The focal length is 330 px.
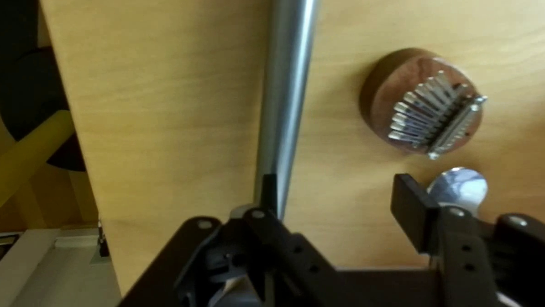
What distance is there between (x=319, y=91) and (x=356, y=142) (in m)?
0.04

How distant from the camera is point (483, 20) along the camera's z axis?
0.18 metres

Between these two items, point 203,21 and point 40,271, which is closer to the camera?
point 203,21

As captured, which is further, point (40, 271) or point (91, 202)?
point (91, 202)

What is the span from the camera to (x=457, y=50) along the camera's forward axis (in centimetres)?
18.2

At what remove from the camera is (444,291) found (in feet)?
0.26

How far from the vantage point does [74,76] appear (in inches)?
6.69

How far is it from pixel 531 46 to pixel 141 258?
27.5cm

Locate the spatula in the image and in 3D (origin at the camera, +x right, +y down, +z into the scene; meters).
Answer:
(460,187), at (0.116, 0.021, 0.206)

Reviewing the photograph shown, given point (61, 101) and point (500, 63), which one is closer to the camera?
point (500, 63)

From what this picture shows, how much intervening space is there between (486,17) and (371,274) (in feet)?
0.52

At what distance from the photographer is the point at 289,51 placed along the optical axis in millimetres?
145

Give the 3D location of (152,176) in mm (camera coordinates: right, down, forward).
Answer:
(-72, 14, 202)

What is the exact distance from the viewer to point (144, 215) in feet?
0.71

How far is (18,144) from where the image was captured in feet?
2.43

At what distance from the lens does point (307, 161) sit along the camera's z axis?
0.21 metres

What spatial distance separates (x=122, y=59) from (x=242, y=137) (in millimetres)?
74

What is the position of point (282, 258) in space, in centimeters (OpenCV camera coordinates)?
(0.3, 2.9, 9.1)
